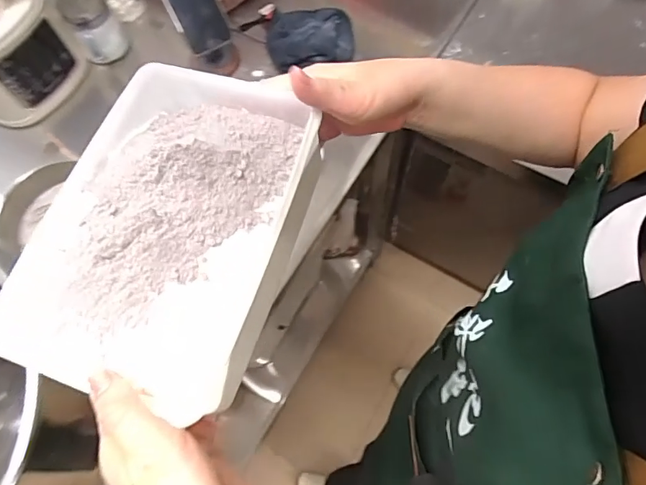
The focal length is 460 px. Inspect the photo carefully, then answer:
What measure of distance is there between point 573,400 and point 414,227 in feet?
3.235

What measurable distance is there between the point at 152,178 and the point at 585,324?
25.0 centimetres

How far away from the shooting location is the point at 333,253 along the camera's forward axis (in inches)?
54.24

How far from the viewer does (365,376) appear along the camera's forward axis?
4.681ft

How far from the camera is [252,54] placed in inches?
32.62

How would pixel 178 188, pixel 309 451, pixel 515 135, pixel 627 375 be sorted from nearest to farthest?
1. pixel 627 375
2. pixel 178 188
3. pixel 515 135
4. pixel 309 451

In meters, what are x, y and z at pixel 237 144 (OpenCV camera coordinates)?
(-0.057, -0.066, 0.306)

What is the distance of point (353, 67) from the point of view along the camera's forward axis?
31.9cm

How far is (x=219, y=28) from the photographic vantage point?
73.7 cm

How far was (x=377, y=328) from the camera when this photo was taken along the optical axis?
57.88 inches

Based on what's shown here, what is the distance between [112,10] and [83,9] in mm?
71

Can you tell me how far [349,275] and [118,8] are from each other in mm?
1038

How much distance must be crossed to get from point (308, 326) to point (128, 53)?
1.011 meters

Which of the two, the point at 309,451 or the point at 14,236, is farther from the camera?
the point at 309,451

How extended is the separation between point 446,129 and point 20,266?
320 millimetres

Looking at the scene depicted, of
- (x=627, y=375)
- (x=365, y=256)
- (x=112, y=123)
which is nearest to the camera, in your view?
(x=627, y=375)

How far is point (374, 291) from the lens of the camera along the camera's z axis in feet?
4.924

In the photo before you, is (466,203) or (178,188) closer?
(178,188)

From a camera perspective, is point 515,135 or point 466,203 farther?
point 466,203

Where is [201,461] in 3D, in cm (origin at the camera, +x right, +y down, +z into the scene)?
(-6.1, 10.9, 24.0)

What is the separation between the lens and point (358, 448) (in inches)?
53.03

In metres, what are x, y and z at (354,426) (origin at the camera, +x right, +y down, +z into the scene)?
(0.090, 0.528, 1.372)

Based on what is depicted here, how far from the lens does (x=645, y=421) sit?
8.33 inches
